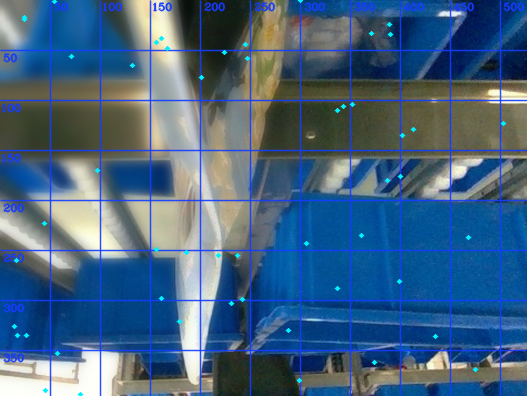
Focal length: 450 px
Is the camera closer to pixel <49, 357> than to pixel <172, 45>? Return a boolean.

False

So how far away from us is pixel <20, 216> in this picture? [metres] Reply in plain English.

Looking through the camera, pixel <20, 216> is about 0.706 metres away.

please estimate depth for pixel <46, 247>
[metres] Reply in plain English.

The scene depth at pixel <46, 247> is 0.854 metres.

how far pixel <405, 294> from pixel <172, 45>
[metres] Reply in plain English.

The Euclidean distance from pixel <405, 294> to pixel <172, 45> measures 0.559 metres.

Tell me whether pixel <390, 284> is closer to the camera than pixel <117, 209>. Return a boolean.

True

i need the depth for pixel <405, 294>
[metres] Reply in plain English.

Along the camera's viewing axis, pixel <405, 294> is 0.577 metres out.

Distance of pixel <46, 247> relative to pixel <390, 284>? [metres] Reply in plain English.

Measured in 3D, the distance from pixel <390, 284> to pixel <46, 247> is 0.653 metres.

